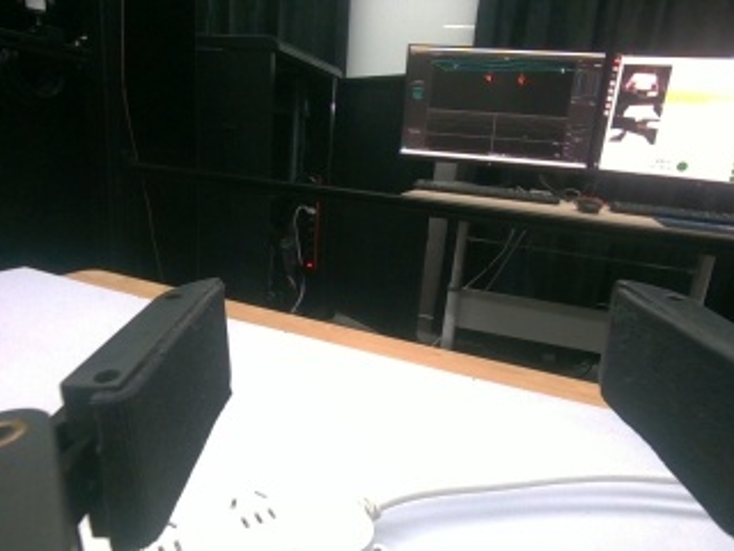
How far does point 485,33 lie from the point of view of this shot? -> 81.4 inches.
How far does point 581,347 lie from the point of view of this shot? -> 69.2 inches.
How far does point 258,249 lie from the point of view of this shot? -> 69.6 inches.
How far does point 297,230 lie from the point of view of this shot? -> 85.3 inches.
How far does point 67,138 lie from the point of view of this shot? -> 58.4 inches.
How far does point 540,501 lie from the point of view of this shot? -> 12.0 inches.
